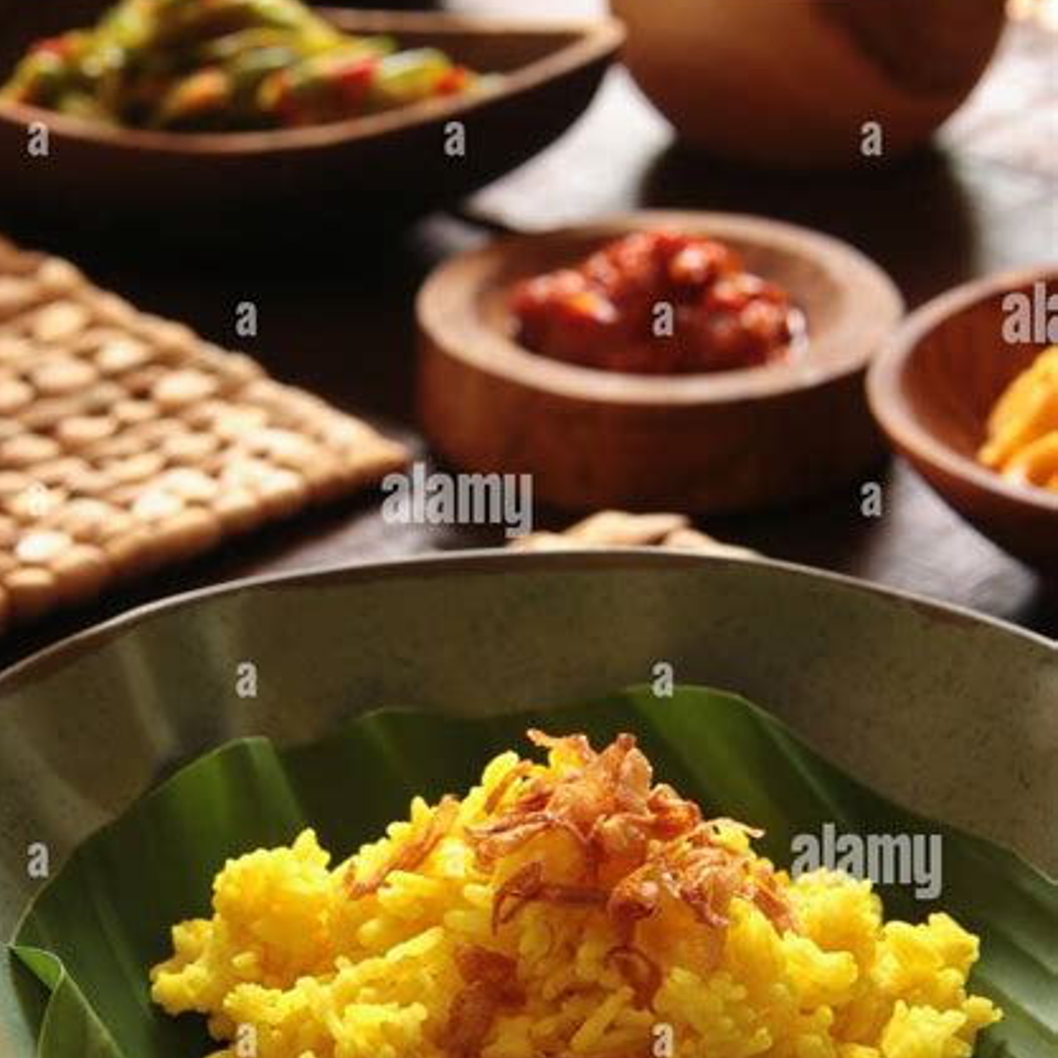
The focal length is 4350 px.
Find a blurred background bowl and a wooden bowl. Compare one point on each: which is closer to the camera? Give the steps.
Blurred background bowl: pixel (808, 34), depth ≈ 109.6 cm
Wooden bowl: pixel (655, 414), depth ≈ 95.6 cm
Comparison: 95.6 < 109.6
Answer: wooden bowl
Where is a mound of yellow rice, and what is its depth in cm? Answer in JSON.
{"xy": [572, 1011], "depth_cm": 71.3}
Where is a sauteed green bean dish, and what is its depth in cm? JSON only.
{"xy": [222, 59], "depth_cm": 107.7}
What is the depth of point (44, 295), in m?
1.045
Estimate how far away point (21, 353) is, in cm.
101.9
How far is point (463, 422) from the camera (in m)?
0.981
